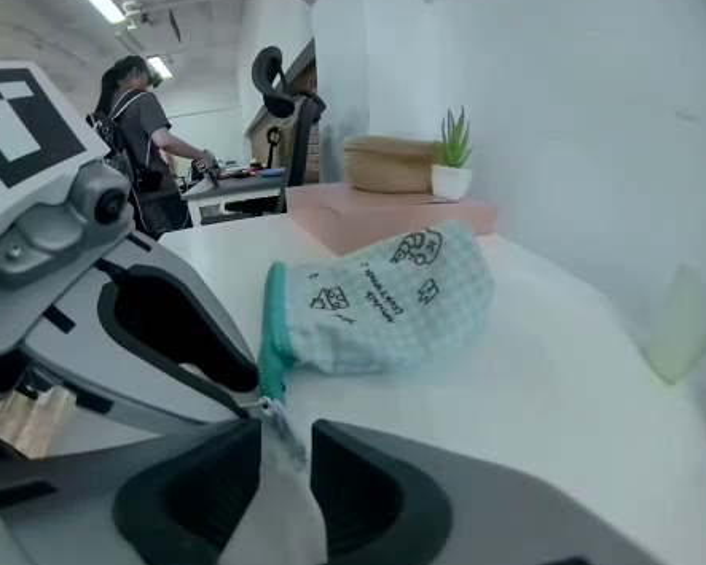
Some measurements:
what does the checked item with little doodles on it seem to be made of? fabric
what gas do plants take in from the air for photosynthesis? carbon dioxide
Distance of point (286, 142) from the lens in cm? 212.7
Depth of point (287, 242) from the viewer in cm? 34.8
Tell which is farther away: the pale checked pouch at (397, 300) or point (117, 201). pale checked pouch at (397, 300)
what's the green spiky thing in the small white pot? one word plant
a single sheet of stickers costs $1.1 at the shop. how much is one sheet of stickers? $1.1
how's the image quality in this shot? it's a bit soft and hazy, with a washed-out look.
